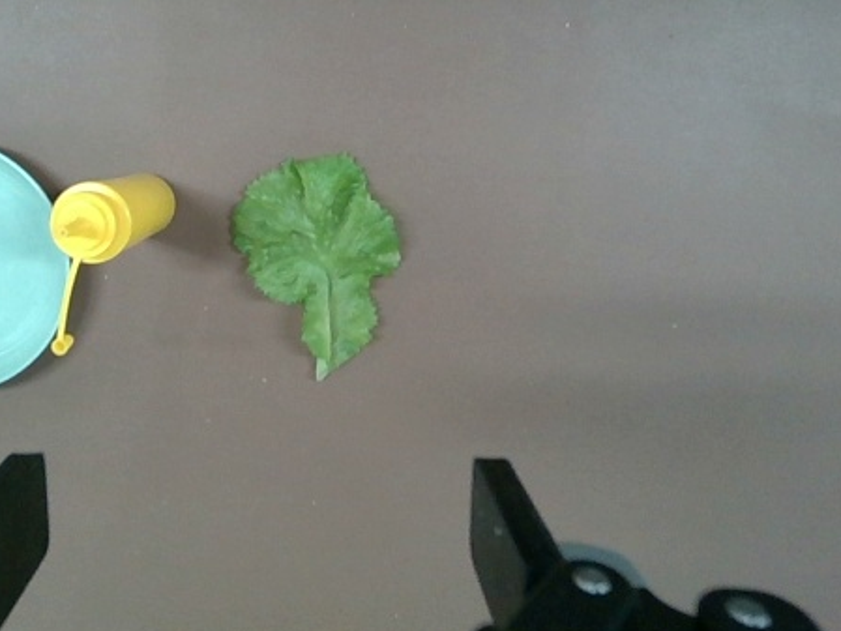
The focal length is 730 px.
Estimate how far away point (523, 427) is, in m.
0.57
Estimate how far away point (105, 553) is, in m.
0.59
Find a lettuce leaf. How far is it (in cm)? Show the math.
Pixel: (317, 236)
Endpoints: (270, 171), (376, 327)
Apparent span = √((376 − 270)² + (327 − 171)²) = 189 px
Actual span ≈ 14.4 cm
Distance = focal length × actual span ÷ apparent span = 730 × 14.4 ÷ 189 = 55.6 cm
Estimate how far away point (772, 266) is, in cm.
54.7
